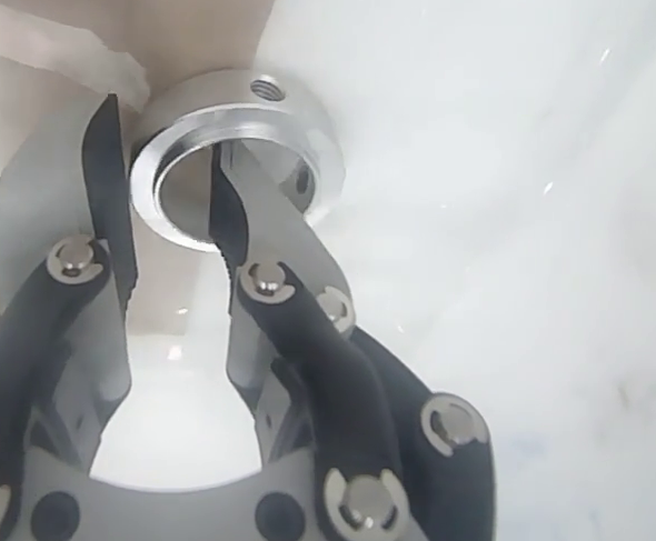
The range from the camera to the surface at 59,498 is 0.063 metres.
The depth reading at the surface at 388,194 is 0.152 metres.
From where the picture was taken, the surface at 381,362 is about 0.093 metres away.
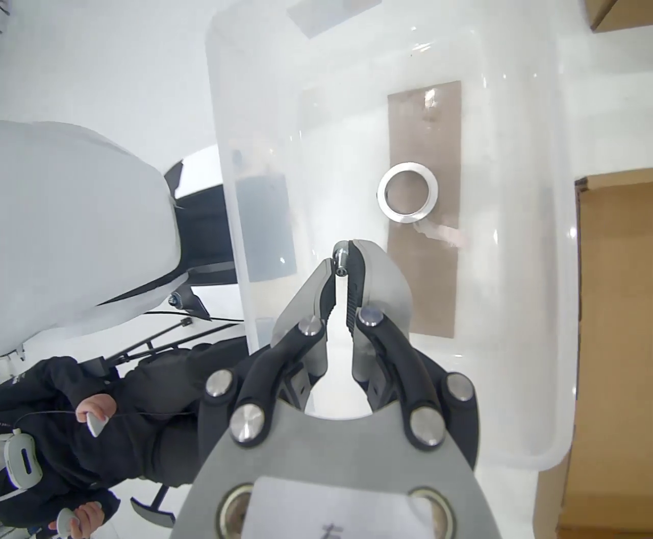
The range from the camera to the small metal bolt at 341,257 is 0.124 metres.
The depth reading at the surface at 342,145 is 0.230 metres.
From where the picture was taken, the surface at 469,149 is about 0.195 metres away.
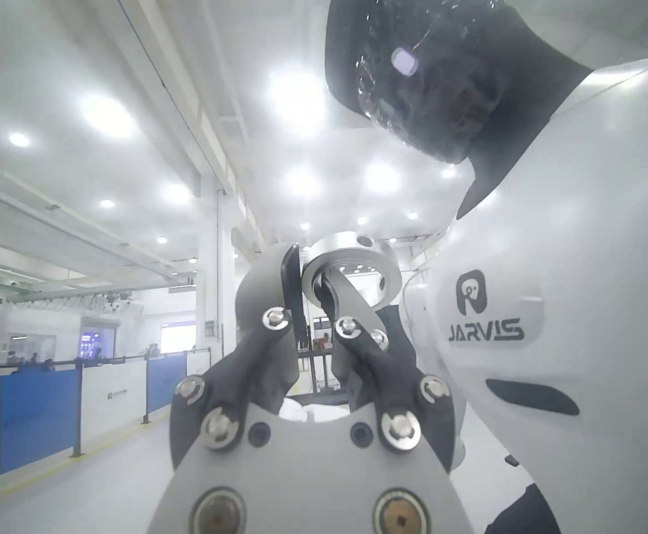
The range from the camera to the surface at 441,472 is 0.052 metres.
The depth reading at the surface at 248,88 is 4.083 metres.
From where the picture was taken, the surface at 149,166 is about 4.234 metres away.
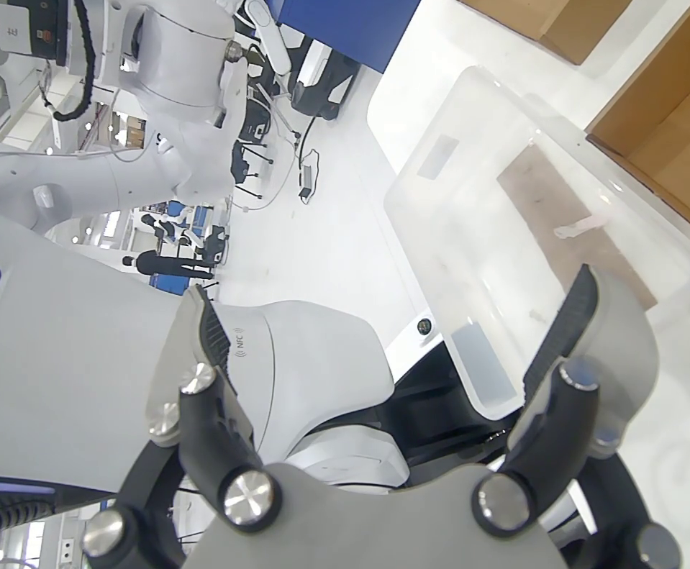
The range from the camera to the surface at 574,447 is 0.062 metres.
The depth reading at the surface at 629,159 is 0.273 metres.
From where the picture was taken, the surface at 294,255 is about 2.701 metres away.
